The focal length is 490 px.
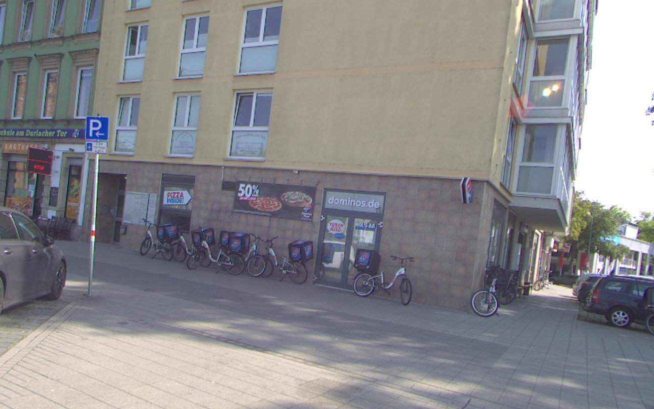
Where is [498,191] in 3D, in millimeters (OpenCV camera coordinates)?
(4885, -340, 14469)

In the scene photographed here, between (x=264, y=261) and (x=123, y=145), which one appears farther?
(x=123, y=145)

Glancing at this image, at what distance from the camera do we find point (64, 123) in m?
20.5

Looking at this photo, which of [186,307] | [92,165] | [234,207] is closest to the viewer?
[186,307]

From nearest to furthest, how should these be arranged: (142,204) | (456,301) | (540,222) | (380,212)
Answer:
(456,301) < (380,212) < (142,204) < (540,222)

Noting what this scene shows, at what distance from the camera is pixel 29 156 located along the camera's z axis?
1966 centimetres

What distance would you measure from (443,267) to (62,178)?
16.5 meters

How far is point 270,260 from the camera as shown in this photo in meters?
14.7

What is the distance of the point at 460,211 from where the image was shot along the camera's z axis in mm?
12867

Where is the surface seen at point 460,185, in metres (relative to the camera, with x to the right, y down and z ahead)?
(3.41, -0.46, 12.94)

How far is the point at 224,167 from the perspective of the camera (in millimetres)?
16437

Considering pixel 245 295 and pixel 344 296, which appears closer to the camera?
pixel 245 295

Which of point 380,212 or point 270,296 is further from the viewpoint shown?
point 380,212

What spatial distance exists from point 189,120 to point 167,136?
1.00 meters

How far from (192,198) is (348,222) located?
20.0 ft

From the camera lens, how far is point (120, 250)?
1786 centimetres

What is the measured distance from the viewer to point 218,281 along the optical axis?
1276cm

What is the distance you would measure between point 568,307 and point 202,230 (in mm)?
14363

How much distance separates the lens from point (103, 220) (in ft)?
65.7

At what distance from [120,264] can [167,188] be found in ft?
15.1

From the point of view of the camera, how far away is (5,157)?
22698mm

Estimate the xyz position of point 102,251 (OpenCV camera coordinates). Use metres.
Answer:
(-7.89, 1.58, 16.80)

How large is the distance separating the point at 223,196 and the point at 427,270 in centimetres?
719
